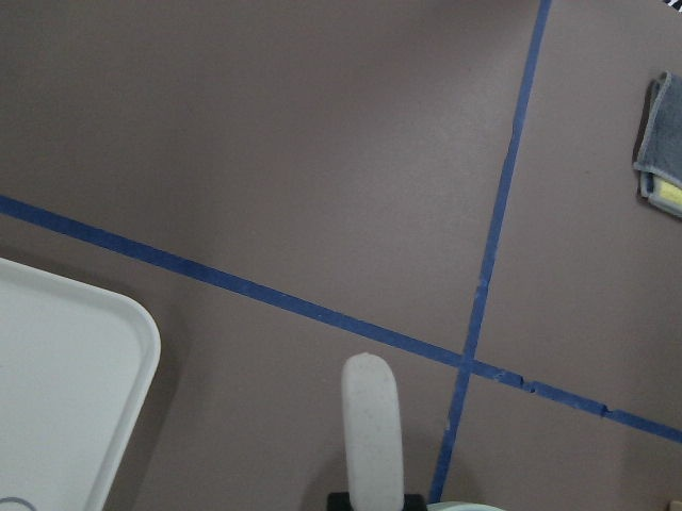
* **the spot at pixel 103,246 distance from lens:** 296 millimetres
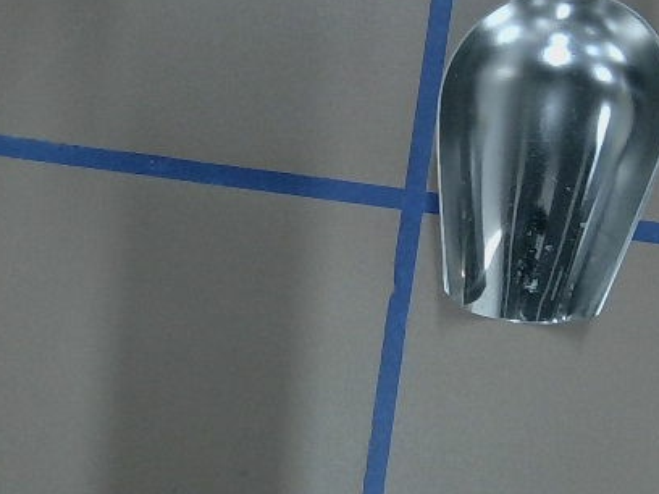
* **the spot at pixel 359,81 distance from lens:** 343 millimetres
